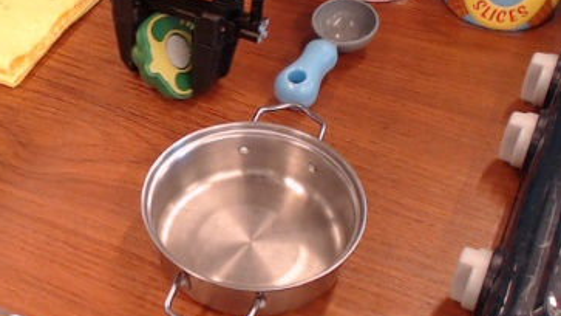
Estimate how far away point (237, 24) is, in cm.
47.6
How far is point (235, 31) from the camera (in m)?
0.479
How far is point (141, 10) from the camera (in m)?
0.505
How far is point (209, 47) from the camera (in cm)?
48.1
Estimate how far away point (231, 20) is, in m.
0.476
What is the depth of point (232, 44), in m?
0.502
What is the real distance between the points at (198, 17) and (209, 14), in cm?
0.6
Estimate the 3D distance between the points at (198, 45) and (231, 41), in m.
0.017
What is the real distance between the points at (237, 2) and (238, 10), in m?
0.006
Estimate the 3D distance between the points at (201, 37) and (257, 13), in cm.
3.2
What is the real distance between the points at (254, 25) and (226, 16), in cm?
1.5
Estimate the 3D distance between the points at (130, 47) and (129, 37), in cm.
0.6
